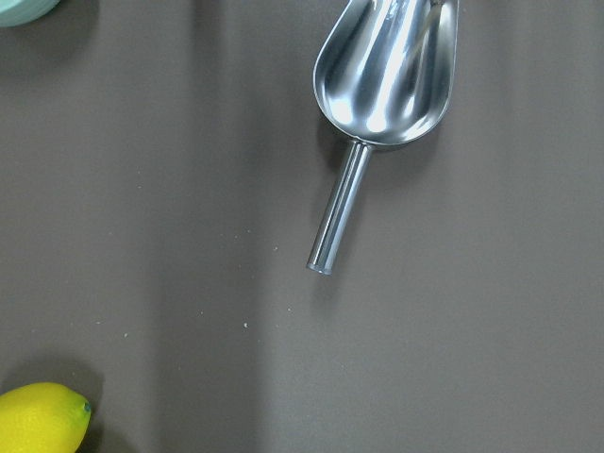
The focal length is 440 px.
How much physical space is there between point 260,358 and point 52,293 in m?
0.177

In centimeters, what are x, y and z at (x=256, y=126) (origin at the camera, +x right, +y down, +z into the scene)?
(-3.7, -7.9, 34.9)

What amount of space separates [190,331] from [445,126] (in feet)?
0.853

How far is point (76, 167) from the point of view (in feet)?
1.163

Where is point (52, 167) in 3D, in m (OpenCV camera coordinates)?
(-0.204, -0.047, 0.355)

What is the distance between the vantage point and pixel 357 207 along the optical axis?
0.345 meters

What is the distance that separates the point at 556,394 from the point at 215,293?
0.278 m

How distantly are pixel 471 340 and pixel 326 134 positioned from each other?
19.8 cm

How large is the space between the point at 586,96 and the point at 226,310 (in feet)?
1.080

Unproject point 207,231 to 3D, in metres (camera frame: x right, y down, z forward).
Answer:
(-0.077, 0.005, 0.350)

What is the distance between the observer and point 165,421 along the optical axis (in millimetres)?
350

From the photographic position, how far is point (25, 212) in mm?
356

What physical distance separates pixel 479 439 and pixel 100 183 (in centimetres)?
36.3

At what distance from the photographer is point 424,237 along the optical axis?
343 mm

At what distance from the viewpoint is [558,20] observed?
1.115 ft

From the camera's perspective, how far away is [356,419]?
1.129 ft

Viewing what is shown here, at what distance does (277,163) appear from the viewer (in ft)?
1.142

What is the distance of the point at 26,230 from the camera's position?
0.356 meters
